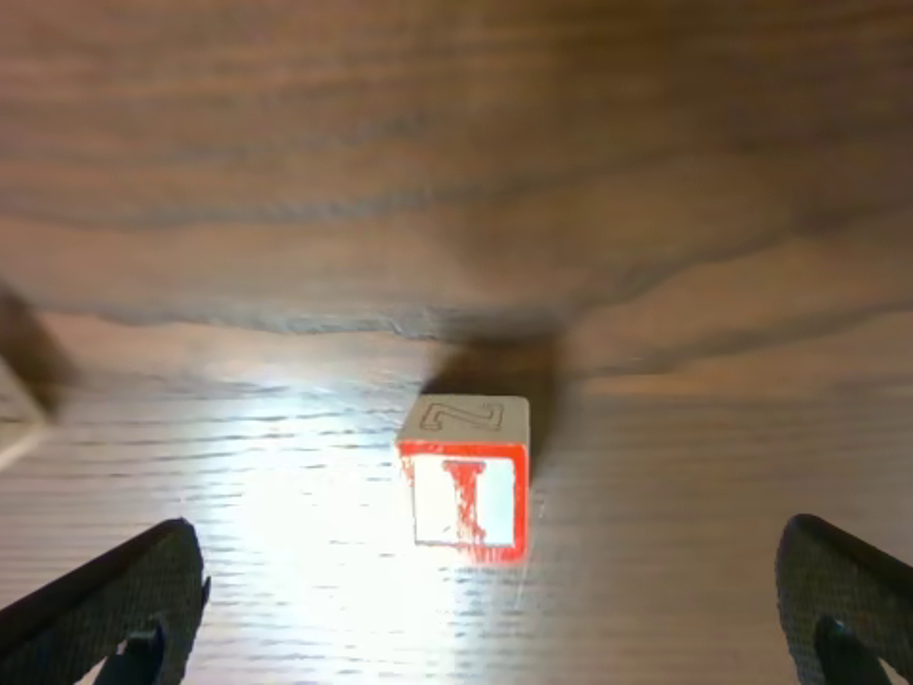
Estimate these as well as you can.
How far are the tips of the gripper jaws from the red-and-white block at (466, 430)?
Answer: Approximately 4.8 cm
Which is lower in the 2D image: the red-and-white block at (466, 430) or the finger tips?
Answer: The finger tips
